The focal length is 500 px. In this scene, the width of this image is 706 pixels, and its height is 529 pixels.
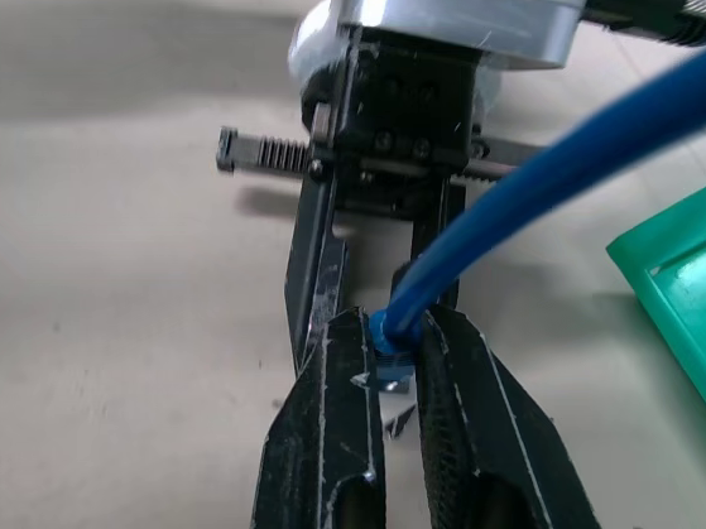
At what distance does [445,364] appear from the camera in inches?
2.80

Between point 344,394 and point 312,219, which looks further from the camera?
point 312,219

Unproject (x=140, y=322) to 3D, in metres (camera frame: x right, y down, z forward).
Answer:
(-0.060, 0.017, 0.140)

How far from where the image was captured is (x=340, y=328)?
0.082 m

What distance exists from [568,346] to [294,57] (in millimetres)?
120

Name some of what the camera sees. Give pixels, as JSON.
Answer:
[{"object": "cable", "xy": [551, 181]}]

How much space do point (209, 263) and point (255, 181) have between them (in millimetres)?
36

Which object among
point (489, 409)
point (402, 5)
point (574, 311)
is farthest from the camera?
point (574, 311)

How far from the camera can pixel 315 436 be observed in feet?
0.204

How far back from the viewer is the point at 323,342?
0.258 ft

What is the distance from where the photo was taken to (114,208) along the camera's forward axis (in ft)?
0.516

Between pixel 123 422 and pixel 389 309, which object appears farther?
pixel 123 422

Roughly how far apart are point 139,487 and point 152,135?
0.117 m

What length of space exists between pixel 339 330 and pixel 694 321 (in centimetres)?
12.3

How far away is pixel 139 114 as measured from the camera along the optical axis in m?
0.179

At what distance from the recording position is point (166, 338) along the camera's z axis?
0.454 ft

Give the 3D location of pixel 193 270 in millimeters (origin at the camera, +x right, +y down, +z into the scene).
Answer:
(-48, 2, 151)

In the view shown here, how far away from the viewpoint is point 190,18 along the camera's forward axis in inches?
8.31
